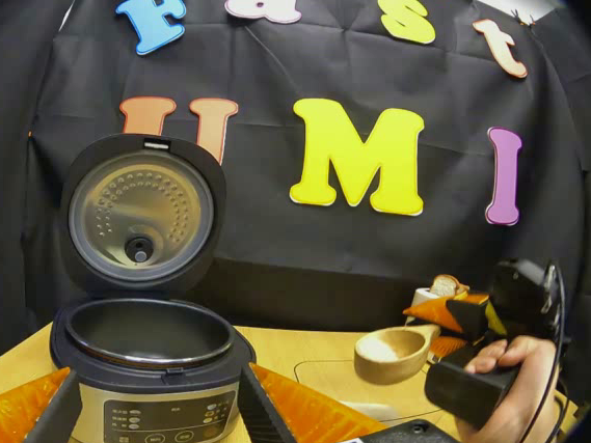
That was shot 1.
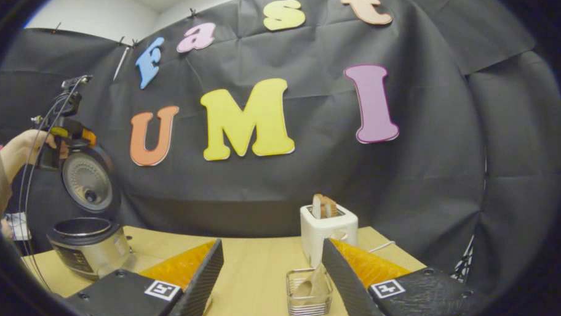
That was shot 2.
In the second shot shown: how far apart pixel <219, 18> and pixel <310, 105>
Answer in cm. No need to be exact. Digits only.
81
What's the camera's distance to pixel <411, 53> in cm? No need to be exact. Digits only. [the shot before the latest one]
78
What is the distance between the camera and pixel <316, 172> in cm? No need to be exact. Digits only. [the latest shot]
66
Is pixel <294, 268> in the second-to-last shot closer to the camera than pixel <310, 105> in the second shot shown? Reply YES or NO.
NO
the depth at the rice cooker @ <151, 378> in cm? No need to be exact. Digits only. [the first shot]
22
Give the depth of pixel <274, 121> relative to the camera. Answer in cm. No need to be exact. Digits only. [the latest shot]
69
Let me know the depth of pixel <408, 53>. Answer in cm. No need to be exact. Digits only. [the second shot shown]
58
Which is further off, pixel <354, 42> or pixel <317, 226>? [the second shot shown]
pixel <354, 42>
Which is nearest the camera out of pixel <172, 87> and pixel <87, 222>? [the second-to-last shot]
pixel <87, 222>
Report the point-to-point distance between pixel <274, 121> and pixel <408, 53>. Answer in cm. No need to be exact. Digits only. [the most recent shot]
63
